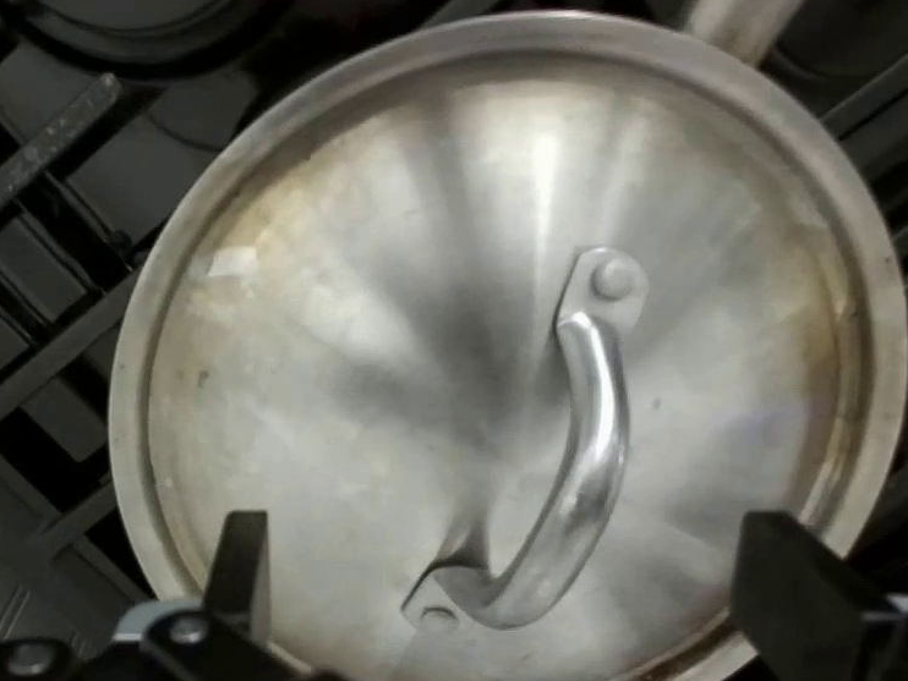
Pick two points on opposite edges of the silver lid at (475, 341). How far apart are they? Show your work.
Real size: about 18.7 cm
Edges: (187, 194), (857, 536)
Size in the image = sqrt((857 - 187)^2 + (536 - 194)^2) = 752 px
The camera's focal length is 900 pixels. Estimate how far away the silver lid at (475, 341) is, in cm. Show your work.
Distance = focal length * real size / size in the image = 900 * 18.7 / 752 = 22.4 cm
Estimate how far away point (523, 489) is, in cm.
21.1
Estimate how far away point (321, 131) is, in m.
0.192
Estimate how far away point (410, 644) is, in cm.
23.6
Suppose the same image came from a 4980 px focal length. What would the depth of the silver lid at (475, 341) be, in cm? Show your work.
Distance = focal length * real size / size in the image = 4980 * 18.7 / 752 = 123.8 cm
